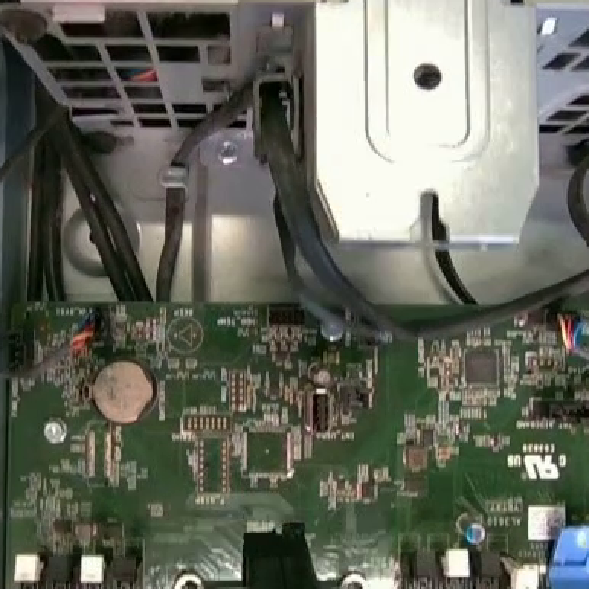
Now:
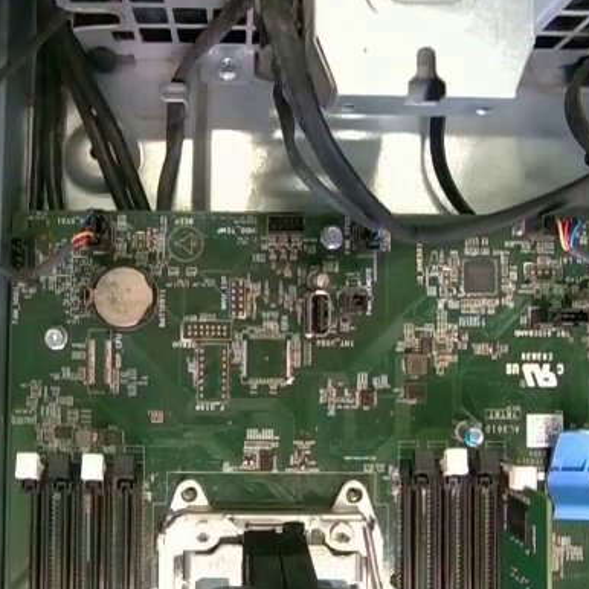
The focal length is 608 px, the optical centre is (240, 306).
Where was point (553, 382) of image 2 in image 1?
[555, 474]
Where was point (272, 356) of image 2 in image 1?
[272, 449]
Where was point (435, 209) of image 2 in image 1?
[437, 296]
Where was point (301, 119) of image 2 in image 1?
[301, 248]
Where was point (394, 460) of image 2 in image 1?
[395, 553]
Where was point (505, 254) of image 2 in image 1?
[507, 344]
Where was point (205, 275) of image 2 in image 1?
[204, 367]
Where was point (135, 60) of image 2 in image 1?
[133, 141]
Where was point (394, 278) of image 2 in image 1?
[395, 370]
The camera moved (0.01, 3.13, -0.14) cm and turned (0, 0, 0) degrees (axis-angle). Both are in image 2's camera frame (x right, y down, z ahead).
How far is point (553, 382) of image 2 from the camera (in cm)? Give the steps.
Same point in image 1: (555, 474)
Lens distortion: small
Corrected for the turn = (555, 474) rotated by (0, 0, 0) degrees = (555, 474)
Disparity in y = 474 - 382 = 92 px
Pixels from centre = 474 - 306 = 168 px
Depth = (focal length * move down - pixels from centre * move ahead) / disparity = (608 * 3.13 - 168 * (-0.14)) / 92 = (1903.04 - (-23.52)) / 92 = 1926.56 / 92 = 20.9 cm
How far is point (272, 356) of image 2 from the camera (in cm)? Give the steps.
Same point in image 1: (272, 449)
Lens distortion: small
Corrected for the turn = (272, 449) rotated by (0, 0, 0) degrees = (272, 449)
Disparity in y = 449 - 356 = 93 px
Pixels from centre = 449 - 306 = 143 px
Depth = (focal length * move down - pixels from centre * move ahead) / disparity = (608 * 3.13 - 143 * (-0.14)) / 93 = (1903.04 - (-20.02)) / 93 = 1923.06 / 93 = 20.7 cm
